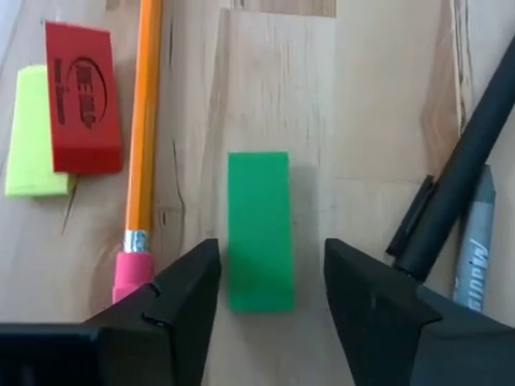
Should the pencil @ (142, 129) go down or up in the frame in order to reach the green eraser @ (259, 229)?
down
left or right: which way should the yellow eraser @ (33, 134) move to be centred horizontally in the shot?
right
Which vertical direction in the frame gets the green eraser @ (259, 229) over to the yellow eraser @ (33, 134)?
up
